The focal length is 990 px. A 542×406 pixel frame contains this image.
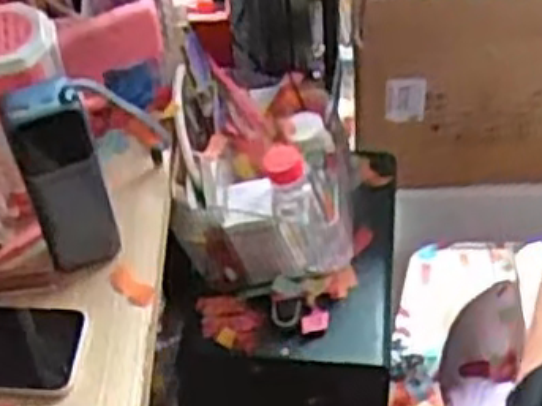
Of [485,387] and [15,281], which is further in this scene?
[485,387]

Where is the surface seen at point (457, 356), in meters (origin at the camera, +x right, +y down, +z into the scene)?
(0.189, 0.155, 1.008)

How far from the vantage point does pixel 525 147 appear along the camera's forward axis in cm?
108.3

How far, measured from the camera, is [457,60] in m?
0.98

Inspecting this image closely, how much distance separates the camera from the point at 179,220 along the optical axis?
85.9 cm

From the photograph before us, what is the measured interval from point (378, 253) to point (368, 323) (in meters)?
0.08

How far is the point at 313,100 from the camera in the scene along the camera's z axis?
94.4cm

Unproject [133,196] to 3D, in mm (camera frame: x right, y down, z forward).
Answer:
(-113, -5, 816)

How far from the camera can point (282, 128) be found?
91.5cm

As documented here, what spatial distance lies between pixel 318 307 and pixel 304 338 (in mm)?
34

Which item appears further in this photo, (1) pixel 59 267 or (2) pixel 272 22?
(2) pixel 272 22

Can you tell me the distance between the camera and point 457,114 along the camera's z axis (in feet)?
3.43

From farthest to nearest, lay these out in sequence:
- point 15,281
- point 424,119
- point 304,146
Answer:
point 424,119
point 304,146
point 15,281

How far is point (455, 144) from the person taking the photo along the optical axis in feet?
3.54

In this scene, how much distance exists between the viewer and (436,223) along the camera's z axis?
1.17m

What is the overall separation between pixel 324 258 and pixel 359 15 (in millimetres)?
247

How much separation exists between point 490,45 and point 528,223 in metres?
0.28

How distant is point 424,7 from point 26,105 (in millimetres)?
398

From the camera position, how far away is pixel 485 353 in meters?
0.95

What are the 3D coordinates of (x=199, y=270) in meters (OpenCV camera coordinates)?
(-0.065, 0.062, 0.913)

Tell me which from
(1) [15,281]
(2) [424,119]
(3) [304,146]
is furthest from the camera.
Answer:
(2) [424,119]

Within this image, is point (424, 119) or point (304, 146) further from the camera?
point (424, 119)

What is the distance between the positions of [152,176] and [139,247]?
0.242ft
